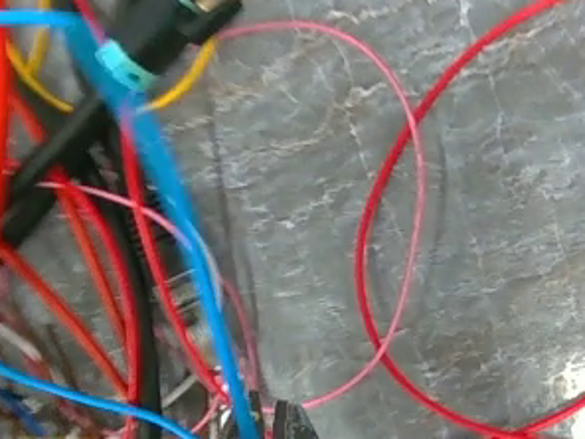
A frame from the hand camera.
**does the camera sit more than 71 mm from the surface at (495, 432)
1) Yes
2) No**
1) Yes

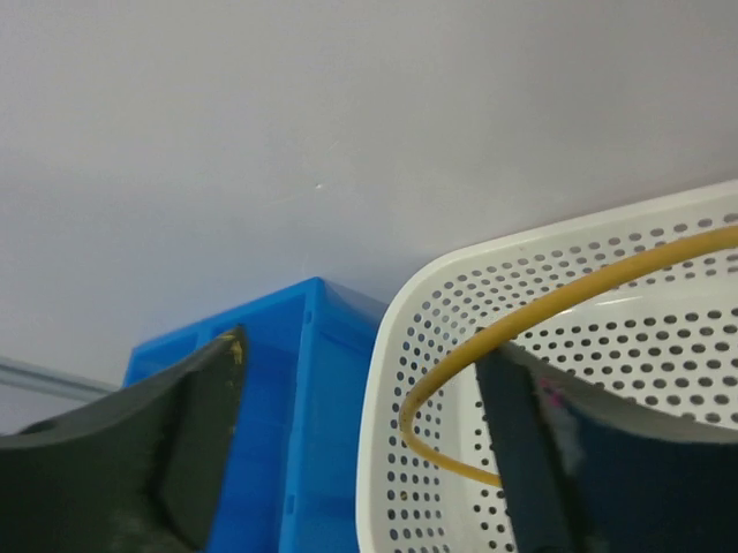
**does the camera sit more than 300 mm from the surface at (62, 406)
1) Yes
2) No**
1) Yes

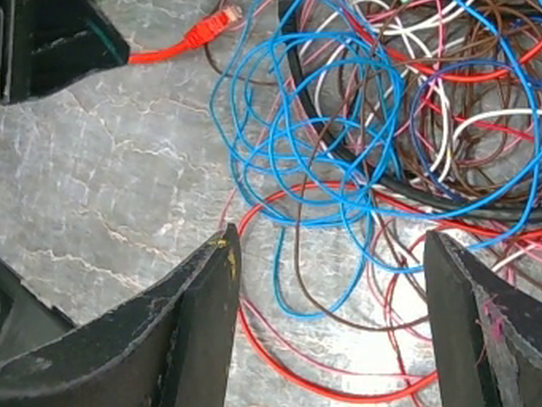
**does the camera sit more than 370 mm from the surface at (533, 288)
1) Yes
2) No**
2) No

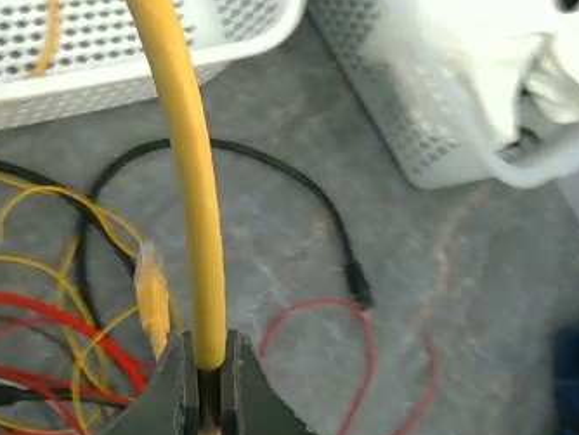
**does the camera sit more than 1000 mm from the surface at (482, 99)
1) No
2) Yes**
1) No

